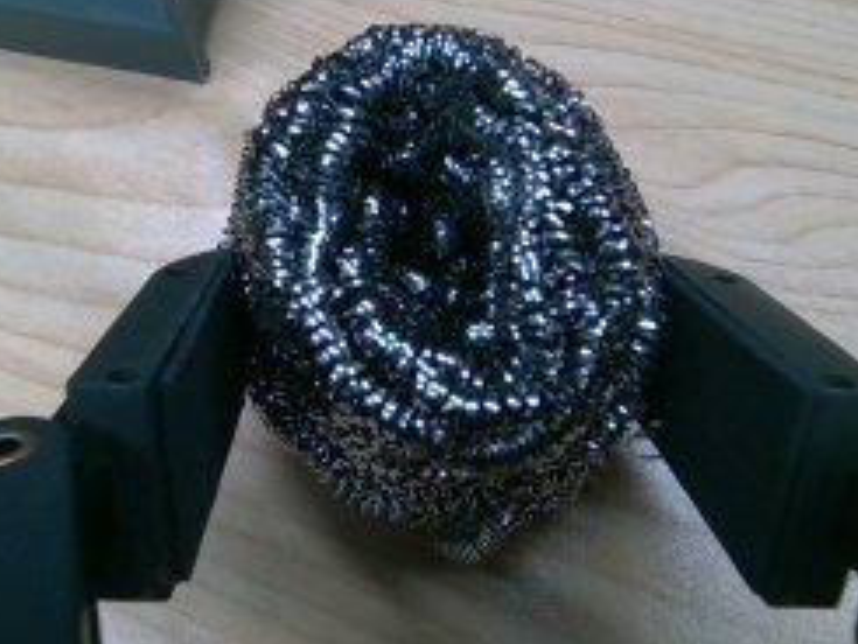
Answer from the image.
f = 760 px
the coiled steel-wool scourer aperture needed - 0.052 meters.
